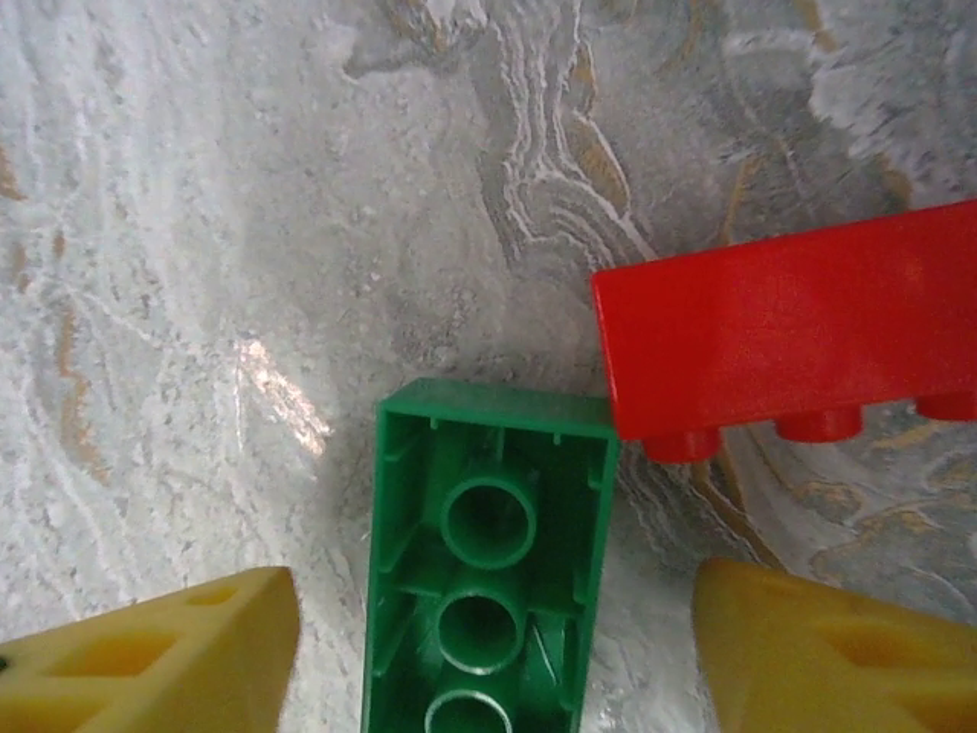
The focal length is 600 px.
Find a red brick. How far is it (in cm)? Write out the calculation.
Pixel: (785, 336)
Opposite edges: (782, 237), (816, 442)
Size in the image = √((816 − 782)² + (442 − 237)²) = 208 px
True size ≈ 2.3 cm
Depth = focal length × true size / size in the image = 600 × 2.3 / 208 = 6.6 cm
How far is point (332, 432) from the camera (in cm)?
10.5
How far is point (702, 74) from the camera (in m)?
0.088
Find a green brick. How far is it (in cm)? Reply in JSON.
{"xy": [489, 504], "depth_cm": 9.2}
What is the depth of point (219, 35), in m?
0.098
